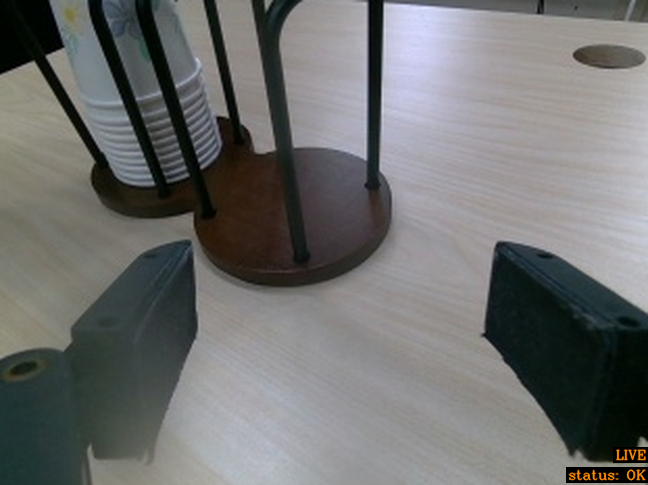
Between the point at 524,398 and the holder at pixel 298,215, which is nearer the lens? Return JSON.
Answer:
{"result": "point at 524,398"}
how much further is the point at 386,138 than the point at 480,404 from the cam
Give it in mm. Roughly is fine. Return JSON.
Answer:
{"result_mm": 140}
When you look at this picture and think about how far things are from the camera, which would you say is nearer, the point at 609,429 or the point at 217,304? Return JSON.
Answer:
{"result": "point at 609,429"}
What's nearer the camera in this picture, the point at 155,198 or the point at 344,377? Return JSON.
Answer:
{"result": "point at 344,377"}
